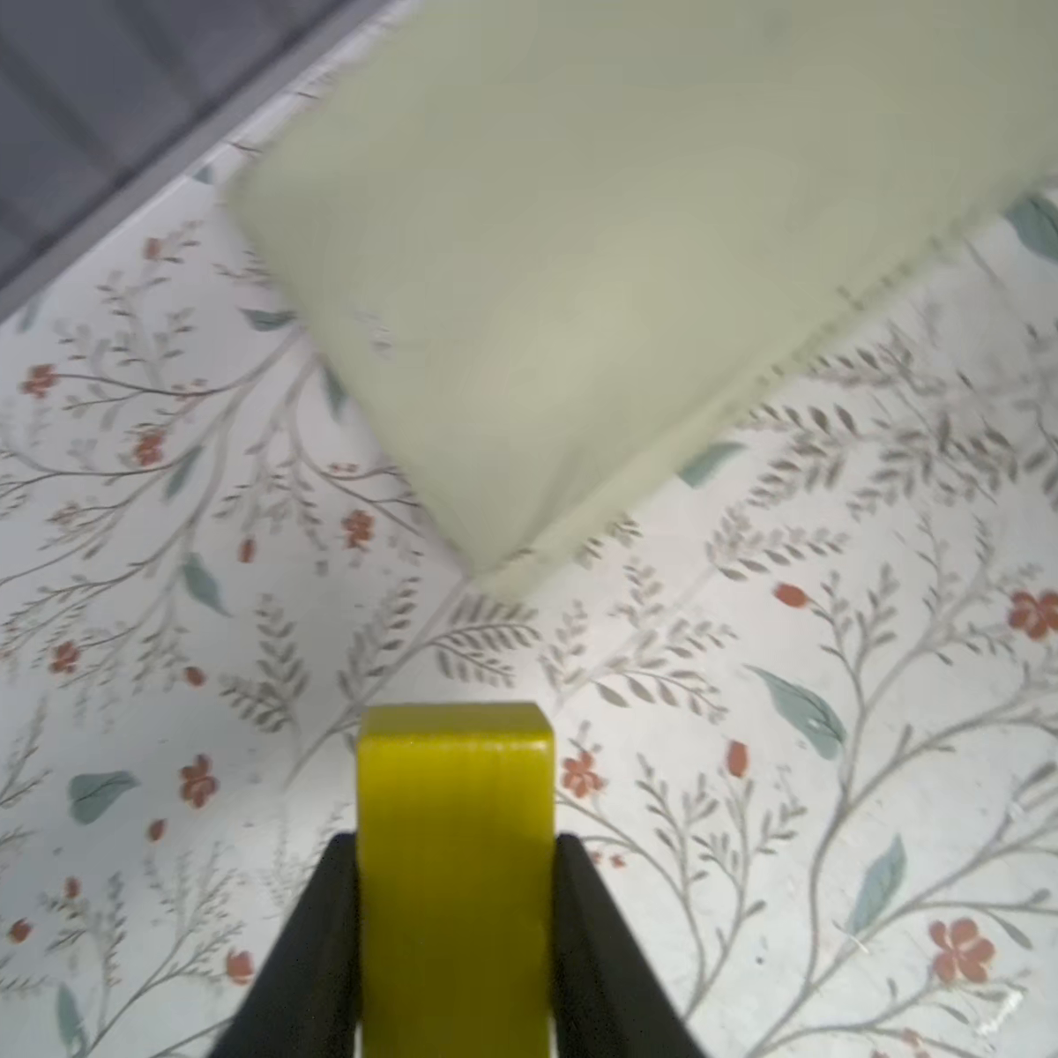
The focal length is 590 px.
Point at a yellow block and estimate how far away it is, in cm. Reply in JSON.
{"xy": [456, 765], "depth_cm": 7.9}
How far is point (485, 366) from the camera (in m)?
0.18
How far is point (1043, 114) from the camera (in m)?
0.16
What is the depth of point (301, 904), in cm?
7.8
